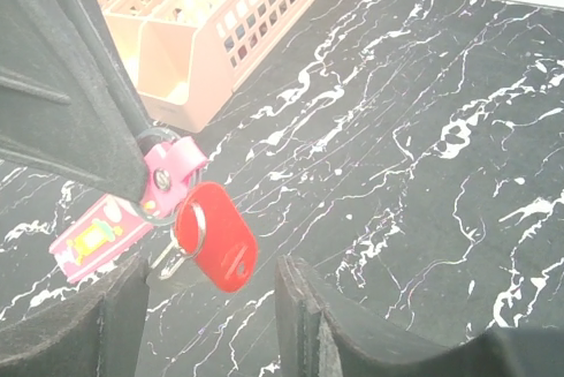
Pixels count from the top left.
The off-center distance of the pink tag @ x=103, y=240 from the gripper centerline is 4 cm left.
